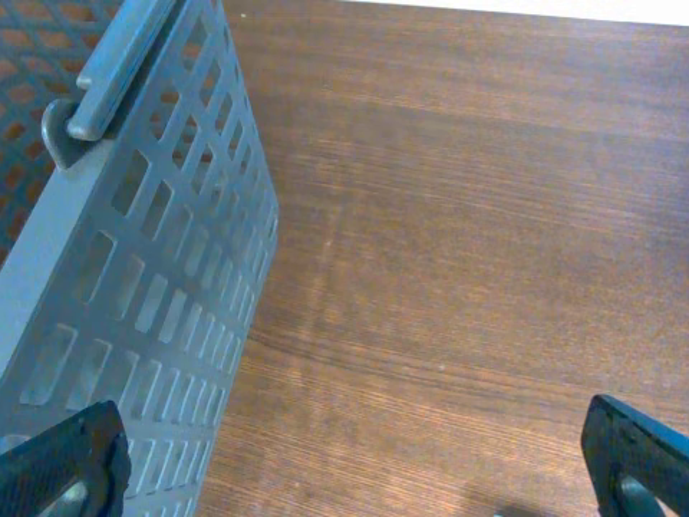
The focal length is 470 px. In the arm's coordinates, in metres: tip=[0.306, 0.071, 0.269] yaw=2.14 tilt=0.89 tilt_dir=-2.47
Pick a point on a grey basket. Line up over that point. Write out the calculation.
Grey basket: at (115, 315)
Spot straight below the gripper: (402, 460)
Offset right in the image ≈ -0.108 m
Offset up in the image ≈ 0.049 m
Image right, in the arm's axes = (cos(yaw), sin(yaw)) = (cos(2.14), sin(2.14)) = (-0.539, 0.842)
Image up, in the arm's axes = (-sin(yaw), cos(yaw)) = (-0.842, -0.539)
Move = offset right · image right + offset up · image up = -0.108 · (-0.539, 0.842) + 0.049 · (-0.842, -0.539) = (0.017, -0.117) m
New position = tip + move = (0.306, 0.071) + (0.017, -0.117) = (0.323, -0.046) m
Distance to move = √(0.017² + (-0.117)²) = 0.118 m
Lined up before moving (within 0.02 m)? 0.118 ≥ 0.02, so no
